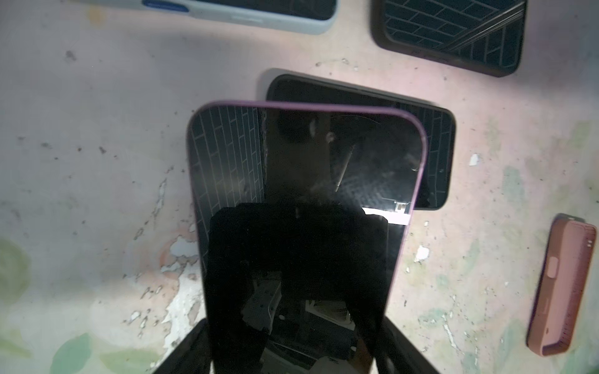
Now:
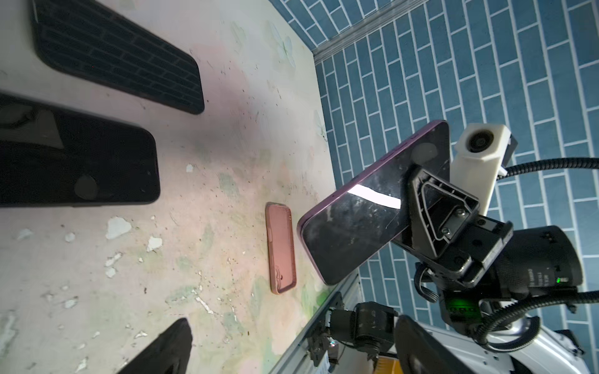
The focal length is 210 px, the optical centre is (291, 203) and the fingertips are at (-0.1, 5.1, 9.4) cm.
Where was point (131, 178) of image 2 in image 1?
[428, 178]
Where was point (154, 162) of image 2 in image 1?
[449, 156]
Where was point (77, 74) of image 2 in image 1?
[400, 48]
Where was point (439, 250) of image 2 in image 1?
out of view
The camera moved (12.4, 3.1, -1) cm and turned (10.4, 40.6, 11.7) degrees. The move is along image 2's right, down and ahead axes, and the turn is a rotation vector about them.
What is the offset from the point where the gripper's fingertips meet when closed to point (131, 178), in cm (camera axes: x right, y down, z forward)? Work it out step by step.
Same point in image 1: (428, 178)
Lens distortion: small
Corrected for the turn = (428, 178) rotated by (-10.4, -40.6, -11.7) degrees = (261, 210)
Parallax in x = 261 - 131 = 130 px
Pixels from centre = 261 - 291 = -30 px
Depth = (focal length · move right - pixels from centre · move ahead) / parallax = (210 · 12.4 - (-30) · (-1)) / 130 = (2604 - 30) / 130 = 2574 / 130 = 19.8 cm
Right of the camera = (x - centre x) · depth / focal length = (131 - 291) · 19.8 / 210 = -15.1 cm
Down from the camera = (y - centre y) · depth / focal length = (178 - 203) · 19.8 / 210 = -2.4 cm
From the fingertips = (right, down, depth) - fingertips = (-15.1, -2.4, 19.8) - (-0.1, 5.1, 9.4) = (-15.0, -7.5, 10.4) cm
Would the fingertips close on that exact spot? no
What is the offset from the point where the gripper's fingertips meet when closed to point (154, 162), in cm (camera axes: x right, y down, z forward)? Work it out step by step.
Same point in image 1: (449, 156)
Lens distortion: small
Corrected for the turn = (449, 156) rotated by (-10.4, -40.6, -11.7) degrees = (271, 190)
Parallax in x = 271 - 154 = 117 px
Pixels from centre = 271 - 291 = -20 px
Depth = (focal length · move right - pixels from centre · move ahead) / parallax = (210 · 12.4 - (-20) · (-1)) / 117 = (2604 - 20) / 117 = 2584 / 117 = 22.1 cm
Right of the camera ≈ -14.4 cm
Down from the camera ≈ -4.1 cm
From the fingertips = (right, down, depth) - fingertips = (-14.4, -4.1, 22.1) - (-0.1, 5.1, 9.4) = (-14.3, -9.2, 12.7) cm
Would the fingertips close on that exact spot? no
